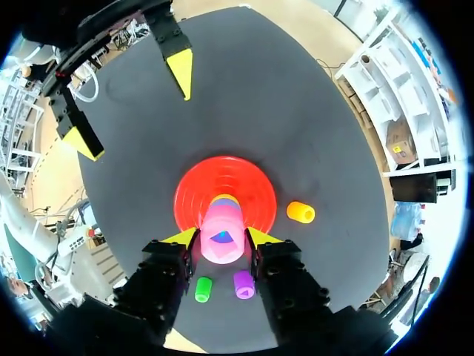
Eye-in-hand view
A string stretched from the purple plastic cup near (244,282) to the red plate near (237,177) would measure 181 millimetres.
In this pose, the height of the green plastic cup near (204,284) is 56 millimetres.
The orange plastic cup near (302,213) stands 52 millimetres high.
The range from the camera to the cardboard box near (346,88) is 936 millimetres.
